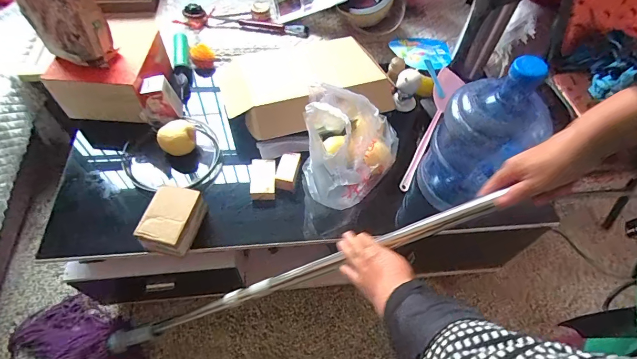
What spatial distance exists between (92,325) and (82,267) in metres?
0.314

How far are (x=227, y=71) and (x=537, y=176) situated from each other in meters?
0.996

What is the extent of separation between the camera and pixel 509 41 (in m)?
1.201

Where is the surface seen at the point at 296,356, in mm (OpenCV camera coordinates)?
(-64, 504, 1038)

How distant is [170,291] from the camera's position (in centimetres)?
98.8

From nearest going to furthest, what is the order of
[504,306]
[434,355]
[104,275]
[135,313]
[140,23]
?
[434,355], [104,275], [135,313], [504,306], [140,23]

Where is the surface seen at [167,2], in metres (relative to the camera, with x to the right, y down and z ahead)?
(-0.570, -0.668, 1.379)

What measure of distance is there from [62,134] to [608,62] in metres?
1.857

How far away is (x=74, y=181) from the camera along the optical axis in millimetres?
877

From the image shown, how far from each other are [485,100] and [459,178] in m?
0.179

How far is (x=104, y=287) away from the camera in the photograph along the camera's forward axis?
0.937 meters

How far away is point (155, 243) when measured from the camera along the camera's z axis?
75.1 centimetres

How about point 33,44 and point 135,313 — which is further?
point 33,44

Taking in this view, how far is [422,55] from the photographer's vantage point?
1.108m

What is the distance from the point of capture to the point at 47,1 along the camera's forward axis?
2.749 ft

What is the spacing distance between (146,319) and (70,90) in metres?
0.676

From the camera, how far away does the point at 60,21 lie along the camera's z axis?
0.850 meters

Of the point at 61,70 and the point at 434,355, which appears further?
the point at 61,70

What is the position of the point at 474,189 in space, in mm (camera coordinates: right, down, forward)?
(345, 23, 805)

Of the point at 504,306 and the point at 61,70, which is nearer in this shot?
the point at 61,70

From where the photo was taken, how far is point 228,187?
896mm

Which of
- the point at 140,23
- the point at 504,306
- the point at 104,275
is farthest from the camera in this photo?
the point at 140,23

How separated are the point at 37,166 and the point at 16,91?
0.840ft
